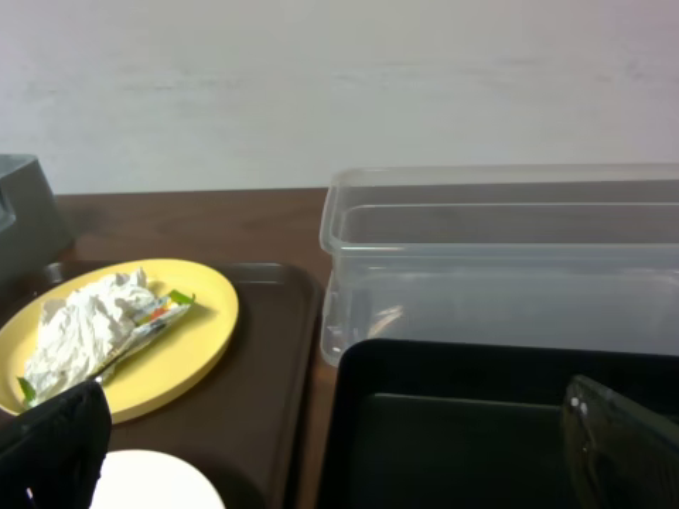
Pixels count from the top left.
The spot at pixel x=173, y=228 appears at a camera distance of 53 cm.
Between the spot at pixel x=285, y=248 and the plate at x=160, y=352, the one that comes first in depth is the plate at x=160, y=352.
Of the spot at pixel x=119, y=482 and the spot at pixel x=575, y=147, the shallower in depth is the spot at pixel x=119, y=482.
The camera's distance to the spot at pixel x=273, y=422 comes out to 29 cm.
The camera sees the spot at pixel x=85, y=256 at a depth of 49 cm.
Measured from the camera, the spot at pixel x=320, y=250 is 48 cm away.
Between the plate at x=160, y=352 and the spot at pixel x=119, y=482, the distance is 13 cm.
